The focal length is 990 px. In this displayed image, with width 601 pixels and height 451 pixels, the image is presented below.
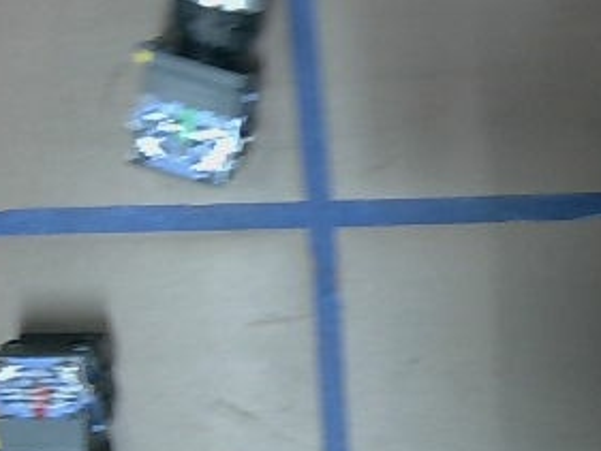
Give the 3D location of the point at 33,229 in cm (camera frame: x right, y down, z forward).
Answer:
(-9.7, 0.2, 37.4)

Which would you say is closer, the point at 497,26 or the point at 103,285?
the point at 497,26

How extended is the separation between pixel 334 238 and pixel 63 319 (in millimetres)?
107

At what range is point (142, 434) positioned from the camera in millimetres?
386

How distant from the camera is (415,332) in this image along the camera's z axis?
367 mm

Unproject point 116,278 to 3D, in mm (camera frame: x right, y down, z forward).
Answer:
(-68, 20, 374)

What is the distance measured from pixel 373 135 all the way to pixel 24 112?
0.125 m

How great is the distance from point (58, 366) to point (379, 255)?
0.392 ft

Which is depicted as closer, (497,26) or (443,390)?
(497,26)

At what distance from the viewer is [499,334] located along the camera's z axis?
36.4 centimetres

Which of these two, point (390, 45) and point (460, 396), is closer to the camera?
point (390, 45)

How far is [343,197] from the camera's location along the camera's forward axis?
35.9 centimetres

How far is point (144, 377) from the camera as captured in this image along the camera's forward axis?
381mm

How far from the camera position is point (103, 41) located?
1.172 feet

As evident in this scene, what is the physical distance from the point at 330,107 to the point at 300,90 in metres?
0.012

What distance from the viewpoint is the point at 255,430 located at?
1.249ft

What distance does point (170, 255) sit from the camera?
1.215 feet

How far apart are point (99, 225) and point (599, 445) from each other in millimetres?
205

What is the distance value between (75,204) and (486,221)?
150mm

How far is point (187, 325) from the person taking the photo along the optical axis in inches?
14.77

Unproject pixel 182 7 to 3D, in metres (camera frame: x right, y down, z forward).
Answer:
(-0.040, -0.074, 0.344)
